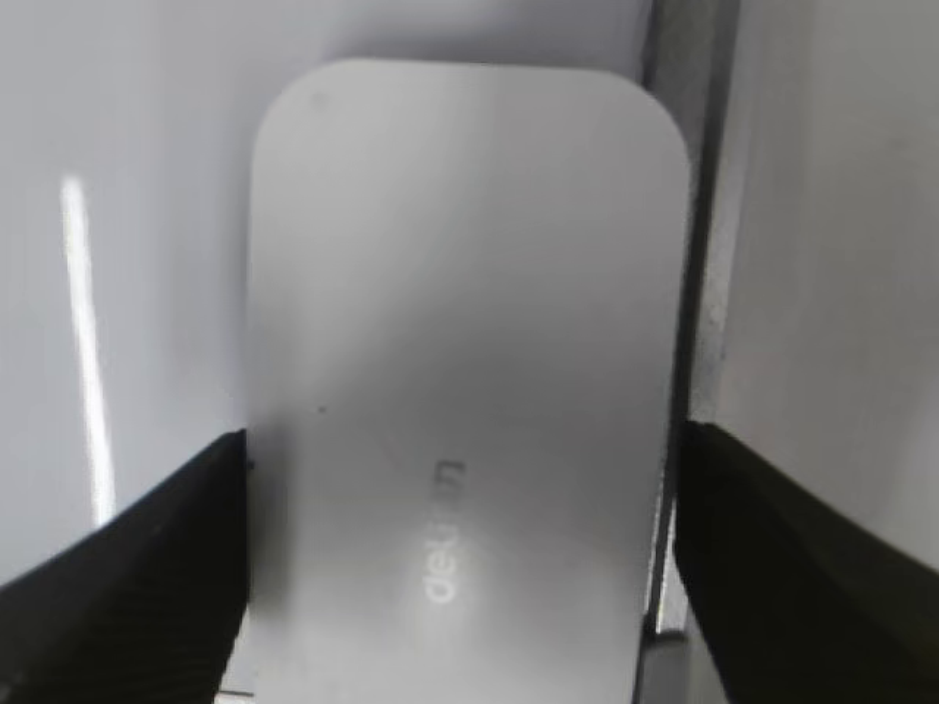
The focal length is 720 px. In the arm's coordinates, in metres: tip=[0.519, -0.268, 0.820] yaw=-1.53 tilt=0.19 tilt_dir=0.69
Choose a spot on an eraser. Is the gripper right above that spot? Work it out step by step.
Eraser: at (470, 294)
Going straight down, the gripper lands at: (465, 476)
Error right in the image ≈ 0.001 m
Error up in the image ≈ 0.033 m
Image right, in the arm's axes = (cos(yaw), sin(yaw)) = (cos(-1.53), sin(-1.53)) = (0.041, -0.999)
Image up, in the arm's axes = (-sin(yaw), cos(yaw)) = (0.999, 0.041)
Move = error right × image right + error up × image up = 0.001 × (0.041, -0.999) + 0.033 × (0.999, 0.041) = (0.033, 0.000) m
Goal = tip + move = (0.519, -0.268) + (0.033, 0.000) = (0.552, -0.268) m
Distance to move = √(0.033² + 0.000²) = 0.033 m
Lined up (within 0.02 m)? 0.033 ≥ 0.02, so no
